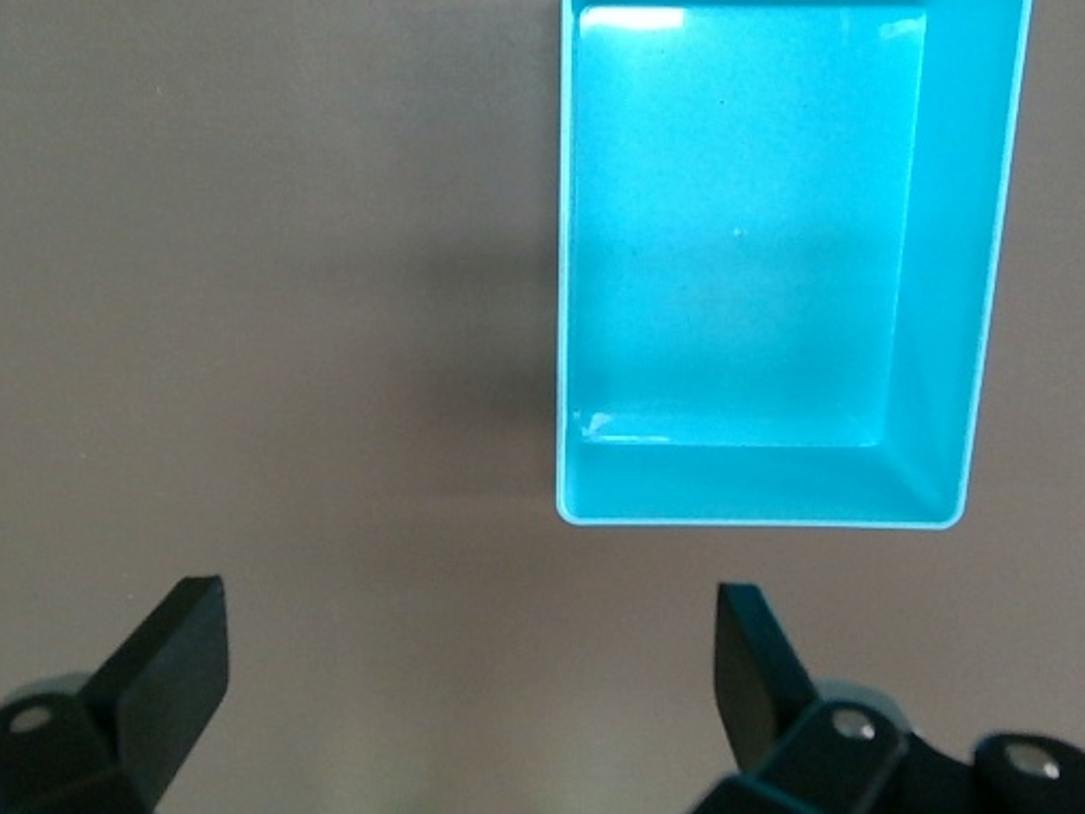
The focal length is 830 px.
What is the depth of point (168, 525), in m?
0.612
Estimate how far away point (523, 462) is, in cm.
59.2
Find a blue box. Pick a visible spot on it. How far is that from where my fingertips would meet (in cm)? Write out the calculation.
Where the fingertips would meet: pixel (479, 604), depth ≈ 16.4 cm
Blue box: pixel (789, 125), depth ≈ 53.2 cm
Forward = object depth − fingertip depth = 53.2 − 16.4 = 36.8 cm
Right of the fingertips ≈ 17.5 cm
Down from the fingertips ≈ -17.3 cm
Distance = √(forward² + right² + down²) = √(36.8² + 17.5² + (-17.3)²) = 44.3 cm
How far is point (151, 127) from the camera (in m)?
0.547
